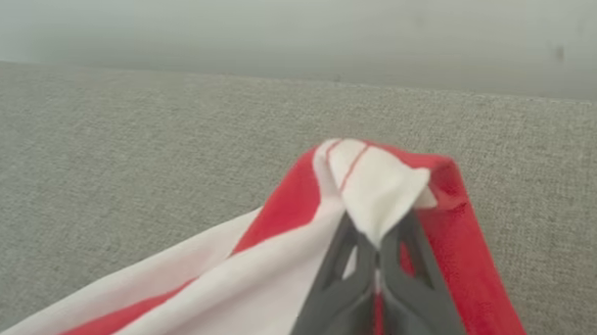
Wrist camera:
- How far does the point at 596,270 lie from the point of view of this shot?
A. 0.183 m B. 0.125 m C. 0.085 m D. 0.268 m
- B
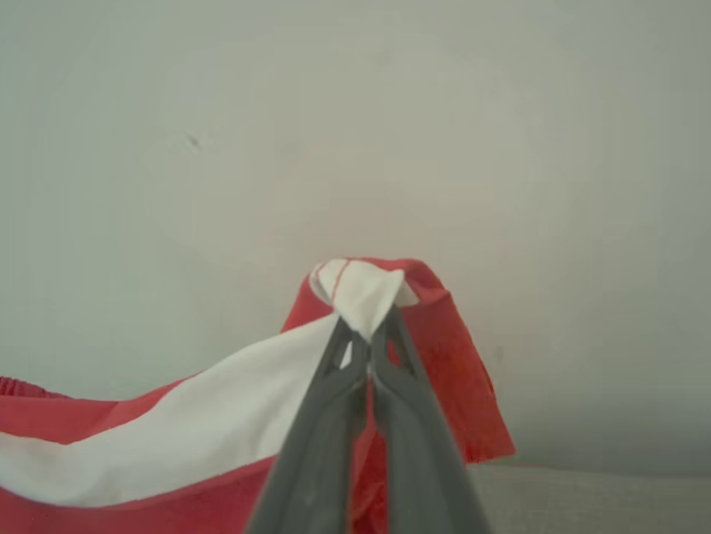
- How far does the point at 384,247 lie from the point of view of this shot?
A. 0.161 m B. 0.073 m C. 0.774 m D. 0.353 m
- D
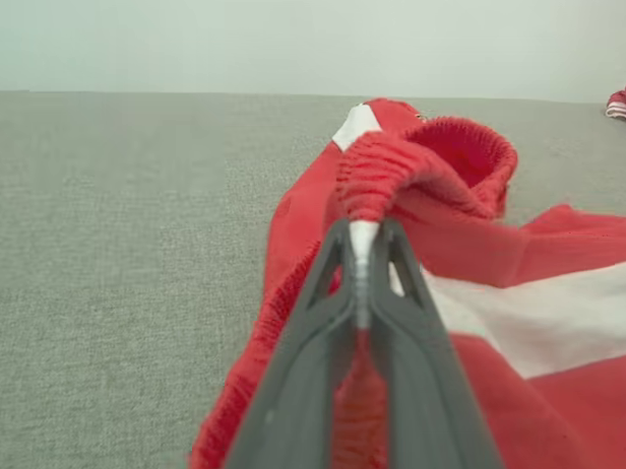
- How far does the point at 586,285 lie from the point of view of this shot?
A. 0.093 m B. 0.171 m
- B
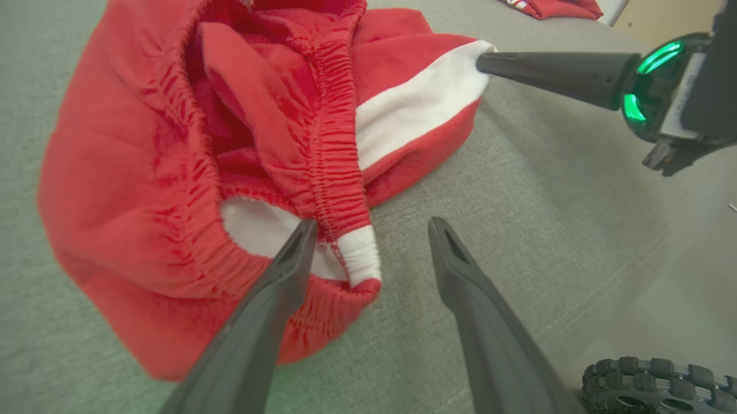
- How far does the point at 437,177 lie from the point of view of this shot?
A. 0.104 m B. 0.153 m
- B
